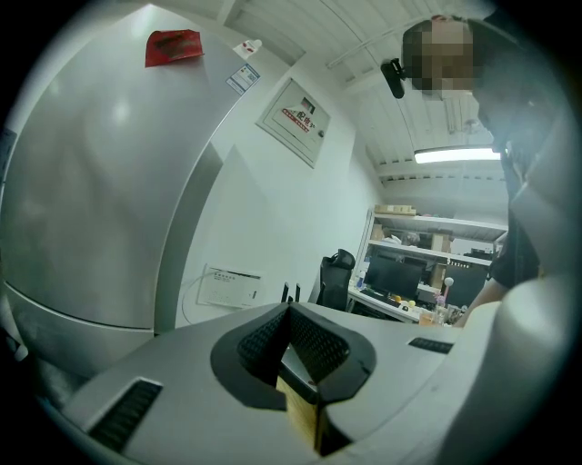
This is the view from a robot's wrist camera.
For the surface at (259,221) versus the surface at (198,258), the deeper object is the surface at (259,221).
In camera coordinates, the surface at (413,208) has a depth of 146.0 centimetres.
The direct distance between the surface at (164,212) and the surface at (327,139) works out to 117.3 centimetres.
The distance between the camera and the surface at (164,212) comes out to 24.3 centimetres.
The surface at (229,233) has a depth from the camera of 64.3 centimetres.
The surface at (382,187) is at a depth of 242.5 centimetres.
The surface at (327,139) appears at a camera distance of 96.2 centimetres.
